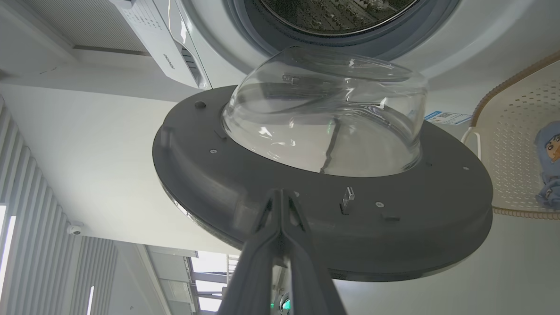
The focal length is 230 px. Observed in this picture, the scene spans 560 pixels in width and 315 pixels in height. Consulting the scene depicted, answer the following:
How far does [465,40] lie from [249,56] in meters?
0.369

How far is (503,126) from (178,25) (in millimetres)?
623

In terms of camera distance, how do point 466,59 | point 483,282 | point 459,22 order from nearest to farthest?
point 459,22
point 466,59
point 483,282

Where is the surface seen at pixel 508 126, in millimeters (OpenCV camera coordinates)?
(429, -58, 436)

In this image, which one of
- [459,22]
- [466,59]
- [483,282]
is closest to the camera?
[459,22]

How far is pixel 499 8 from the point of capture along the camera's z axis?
310 mm

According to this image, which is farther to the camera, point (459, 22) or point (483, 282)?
point (483, 282)

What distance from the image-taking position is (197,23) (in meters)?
0.377

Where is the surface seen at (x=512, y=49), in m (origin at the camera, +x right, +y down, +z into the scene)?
(0.374, -0.174, 0.368)

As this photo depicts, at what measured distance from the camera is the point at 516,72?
0.424 metres

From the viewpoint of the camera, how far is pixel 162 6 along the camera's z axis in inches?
14.13

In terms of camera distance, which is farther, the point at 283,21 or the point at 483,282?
the point at 483,282

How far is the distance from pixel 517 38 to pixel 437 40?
0.109 metres

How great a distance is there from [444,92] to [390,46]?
0.691 feet

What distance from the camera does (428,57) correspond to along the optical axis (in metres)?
0.424

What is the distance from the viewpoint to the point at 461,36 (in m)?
0.370

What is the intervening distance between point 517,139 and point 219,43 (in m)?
0.581

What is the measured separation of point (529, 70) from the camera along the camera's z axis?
38.4 centimetres

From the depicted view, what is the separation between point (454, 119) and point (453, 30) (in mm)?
382

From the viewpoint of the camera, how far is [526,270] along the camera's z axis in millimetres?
450

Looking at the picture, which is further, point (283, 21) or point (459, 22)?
point (283, 21)

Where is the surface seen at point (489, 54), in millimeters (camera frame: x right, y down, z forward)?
(353, -174, 389)

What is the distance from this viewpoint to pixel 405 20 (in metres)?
0.385
